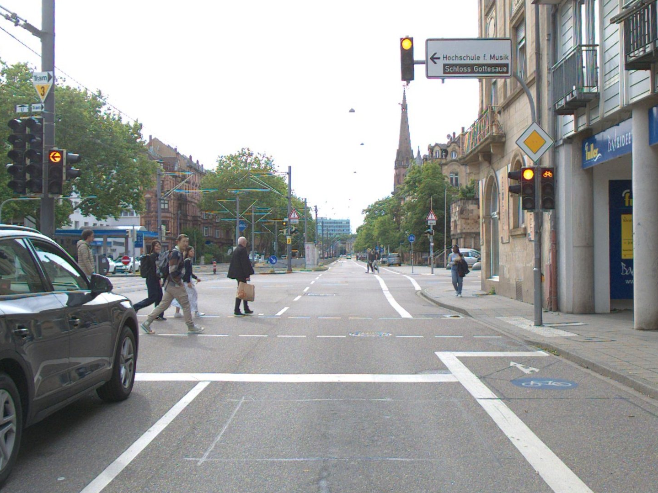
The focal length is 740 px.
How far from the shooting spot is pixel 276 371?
9.20 meters

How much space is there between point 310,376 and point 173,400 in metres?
1.90

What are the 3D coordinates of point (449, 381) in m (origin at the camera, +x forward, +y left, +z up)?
(8.54, -1.41, -1.50)

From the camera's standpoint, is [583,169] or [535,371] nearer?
[535,371]

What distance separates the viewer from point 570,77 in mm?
15098

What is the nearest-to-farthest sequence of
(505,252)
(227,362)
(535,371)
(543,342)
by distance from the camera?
(535,371)
(227,362)
(543,342)
(505,252)

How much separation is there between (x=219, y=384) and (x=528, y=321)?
29.4 ft

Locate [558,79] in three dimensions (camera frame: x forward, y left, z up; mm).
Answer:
(15973, -5011, 3488)

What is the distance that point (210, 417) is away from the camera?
6.61m

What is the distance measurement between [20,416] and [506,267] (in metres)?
19.1

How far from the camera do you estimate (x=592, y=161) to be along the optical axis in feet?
52.9

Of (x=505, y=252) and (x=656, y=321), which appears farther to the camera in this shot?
(x=505, y=252)

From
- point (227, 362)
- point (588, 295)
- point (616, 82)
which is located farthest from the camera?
point (588, 295)

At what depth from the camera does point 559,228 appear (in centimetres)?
1752

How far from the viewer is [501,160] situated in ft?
75.7

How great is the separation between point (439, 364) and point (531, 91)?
11.6 meters

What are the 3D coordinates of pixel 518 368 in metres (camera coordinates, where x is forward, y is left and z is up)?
(9.30, -2.41, -1.49)

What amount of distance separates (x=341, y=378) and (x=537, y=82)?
39.4 feet

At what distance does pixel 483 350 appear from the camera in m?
11.0

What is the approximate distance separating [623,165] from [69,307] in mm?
14156

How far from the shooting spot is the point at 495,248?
1015 inches

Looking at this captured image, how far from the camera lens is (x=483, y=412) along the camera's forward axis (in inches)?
269

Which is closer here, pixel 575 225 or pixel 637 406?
pixel 637 406
